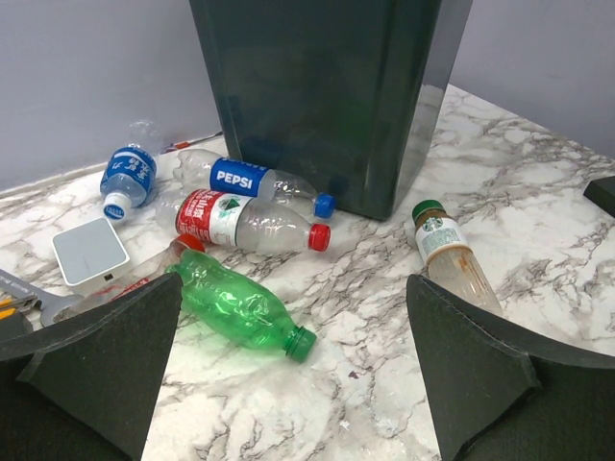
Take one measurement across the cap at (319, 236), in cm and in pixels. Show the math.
Actual span ≈ 3.0 cm
Edge pixels: (316, 249), (322, 224)
Span in pixels = √((322 − 316)² + (249 − 224)²) = 26 px
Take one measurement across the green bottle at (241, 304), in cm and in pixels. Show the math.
Actual span ≈ 5.7 cm
Edge pixels: (224, 335), (254, 282)
Span in pixels = √((254 − 224)² + (335 − 282)²) = 61 px
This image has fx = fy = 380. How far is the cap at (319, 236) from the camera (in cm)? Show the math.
Distance = focal length × actual span ÷ span in pixels = 380 × 3.0 ÷ 26 = 43.8 cm
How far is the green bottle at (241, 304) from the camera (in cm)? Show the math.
Distance = focal length × actual span ÷ span in pixels = 380 × 5.7 ÷ 61 = 35.5 cm
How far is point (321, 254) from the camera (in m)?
0.469
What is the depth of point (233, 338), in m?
0.354
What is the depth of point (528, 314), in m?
0.400
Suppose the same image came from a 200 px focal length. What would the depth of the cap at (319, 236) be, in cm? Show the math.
Distance = focal length × actual span ÷ span in pixels = 200 × 3.0 ÷ 26 = 23.1 cm
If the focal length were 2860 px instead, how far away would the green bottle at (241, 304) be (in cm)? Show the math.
Distance = focal length × actual span ÷ span in pixels = 2860 × 5.7 ÷ 61 = 267.2 cm
